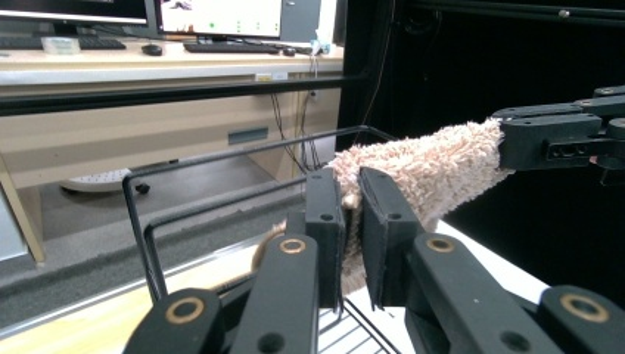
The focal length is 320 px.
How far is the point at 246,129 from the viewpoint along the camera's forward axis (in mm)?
1507

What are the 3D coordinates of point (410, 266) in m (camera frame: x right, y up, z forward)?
(0.022, -0.020, 0.072)

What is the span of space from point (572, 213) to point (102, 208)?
6.208 feet

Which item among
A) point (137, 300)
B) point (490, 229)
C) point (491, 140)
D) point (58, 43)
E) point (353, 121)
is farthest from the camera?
point (353, 121)

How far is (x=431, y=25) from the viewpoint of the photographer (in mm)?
1285

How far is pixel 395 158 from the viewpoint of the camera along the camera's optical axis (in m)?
0.112

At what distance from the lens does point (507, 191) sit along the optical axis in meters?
1.133

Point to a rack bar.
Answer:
(243, 151)

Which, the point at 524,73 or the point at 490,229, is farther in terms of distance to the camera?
the point at 490,229

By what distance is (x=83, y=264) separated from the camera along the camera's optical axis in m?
1.217

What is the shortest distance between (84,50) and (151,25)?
347mm

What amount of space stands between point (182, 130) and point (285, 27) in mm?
838

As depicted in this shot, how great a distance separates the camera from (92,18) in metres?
1.282

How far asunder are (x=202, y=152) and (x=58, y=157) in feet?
1.686

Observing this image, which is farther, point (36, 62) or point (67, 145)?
point (67, 145)

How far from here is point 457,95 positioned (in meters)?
1.288

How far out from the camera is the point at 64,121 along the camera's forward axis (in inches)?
42.70

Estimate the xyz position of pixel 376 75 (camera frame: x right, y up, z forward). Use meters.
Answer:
(0.278, 0.429, 1.361)
